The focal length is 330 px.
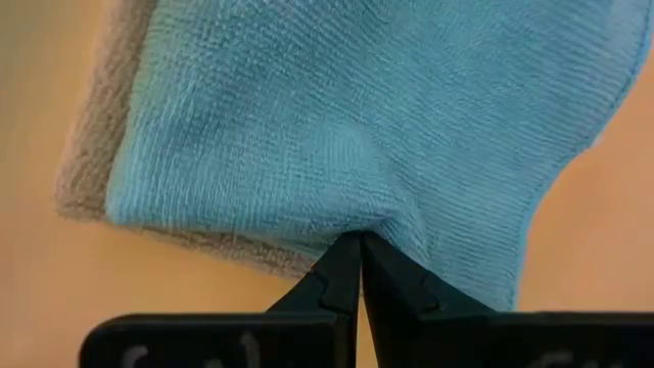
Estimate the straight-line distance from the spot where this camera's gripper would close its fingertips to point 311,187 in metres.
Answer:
0.028

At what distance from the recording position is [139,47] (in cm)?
9.8

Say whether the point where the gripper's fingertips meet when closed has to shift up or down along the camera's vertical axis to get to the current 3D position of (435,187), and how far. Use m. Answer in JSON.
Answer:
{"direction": "up", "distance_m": 0.019}

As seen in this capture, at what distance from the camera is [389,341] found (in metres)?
0.073

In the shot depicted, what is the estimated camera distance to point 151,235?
0.125 m

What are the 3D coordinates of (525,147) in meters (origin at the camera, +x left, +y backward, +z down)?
(-0.080, -0.134, -0.016)

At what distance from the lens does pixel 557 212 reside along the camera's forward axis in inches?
6.58

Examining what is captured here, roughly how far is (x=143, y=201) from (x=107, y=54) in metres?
0.047

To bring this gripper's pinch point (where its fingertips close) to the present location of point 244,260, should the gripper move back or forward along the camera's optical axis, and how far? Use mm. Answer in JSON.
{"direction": "forward", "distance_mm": 21}

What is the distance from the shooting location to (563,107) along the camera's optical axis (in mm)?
132

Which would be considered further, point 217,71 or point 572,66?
point 572,66

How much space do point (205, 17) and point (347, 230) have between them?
0.231 ft

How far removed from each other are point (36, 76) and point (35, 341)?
0.099 meters

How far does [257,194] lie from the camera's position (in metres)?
0.094

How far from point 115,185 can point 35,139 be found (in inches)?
1.95

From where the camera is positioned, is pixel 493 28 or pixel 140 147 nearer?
pixel 140 147

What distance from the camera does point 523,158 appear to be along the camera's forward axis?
135 mm

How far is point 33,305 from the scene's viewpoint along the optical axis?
122 mm

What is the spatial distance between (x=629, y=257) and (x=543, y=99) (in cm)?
12.6

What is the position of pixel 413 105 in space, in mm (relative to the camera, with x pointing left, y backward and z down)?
(-30, -121, -30)

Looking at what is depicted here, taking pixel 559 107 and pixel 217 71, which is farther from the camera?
pixel 559 107

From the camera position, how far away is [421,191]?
12.2cm

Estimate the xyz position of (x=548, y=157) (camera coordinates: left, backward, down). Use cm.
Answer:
(-9.1, -13.7, -1.2)

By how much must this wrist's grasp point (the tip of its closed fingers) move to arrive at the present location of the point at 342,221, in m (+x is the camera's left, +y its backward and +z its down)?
(0.006, 0.012, -0.009)

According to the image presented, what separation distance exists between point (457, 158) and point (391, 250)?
58 mm
